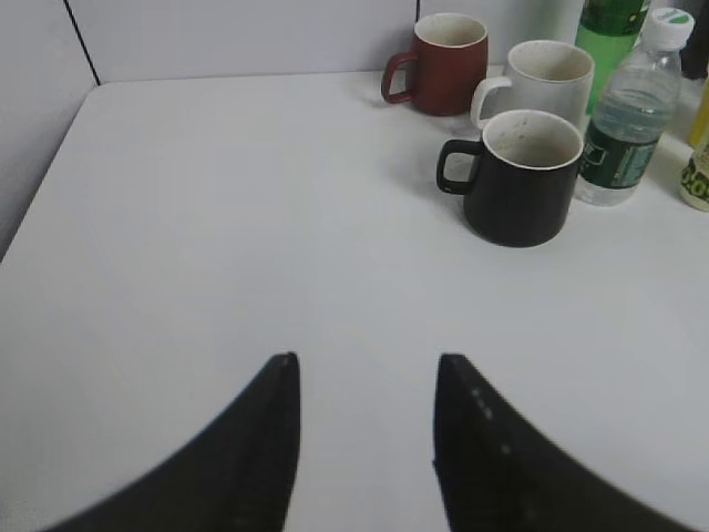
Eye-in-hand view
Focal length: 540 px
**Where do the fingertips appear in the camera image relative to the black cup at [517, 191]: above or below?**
In the camera image, the fingertips are below the black cup at [517, 191].

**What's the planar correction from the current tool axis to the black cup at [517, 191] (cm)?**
Go 12.7 centimetres right and 4.3 centimetres down.

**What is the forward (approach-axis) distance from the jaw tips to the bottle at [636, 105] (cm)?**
35.6 centimetres more.

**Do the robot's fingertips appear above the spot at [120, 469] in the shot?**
Yes.

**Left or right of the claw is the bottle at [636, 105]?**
Right, no doubt.

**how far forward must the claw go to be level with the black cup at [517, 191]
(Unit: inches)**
Estimated 12.8 inches.

